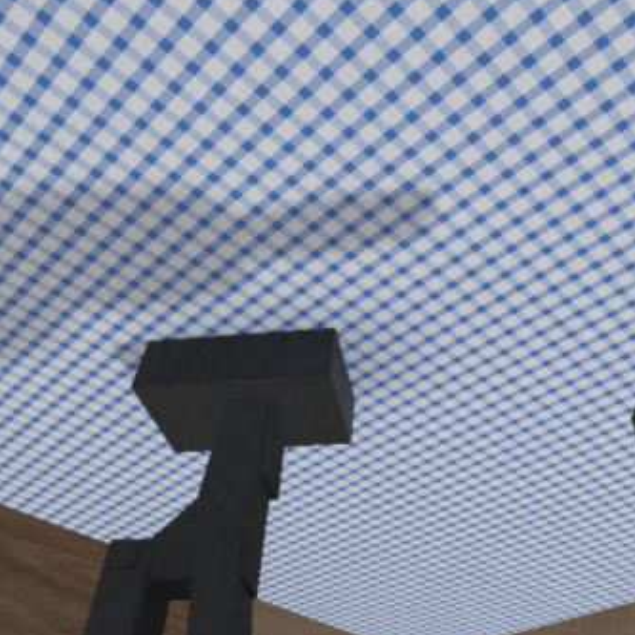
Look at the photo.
How far apart are the jaw tips and the box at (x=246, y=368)? Reply in plain English.
The separation between the fingertips and the box measures 0.114 m.

Looking at the image, how far left or right of the fingertips is the spot at (x=288, y=544)? Reply in plain English.
To be in line with the spot at (x=288, y=544), the fingertips should slide 0.072 m to the left.

How deep is the spot at (x=456, y=92) relative to the fingertips, in the gripper's pointing direction? Reply in plain English.
Ignoring sideways offset, the spot at (x=456, y=92) is ahead of the fingertips along the approach axis by 0.081 m.

How far ahead of the fingertips, along the approach axis, is the spot at (x=288, y=544)? Reply in plain English.
The forward distance from the fingertips along the gripper's axis to the spot at (x=288, y=544) is 0.071 m.

To get my fingers lined up with the spot at (x=2, y=399), which way and how far do I move sideways? Reply in plain English.
The off-center distance of the spot at (x=2, y=399) from the gripper centerline is 0.177 m to the left.

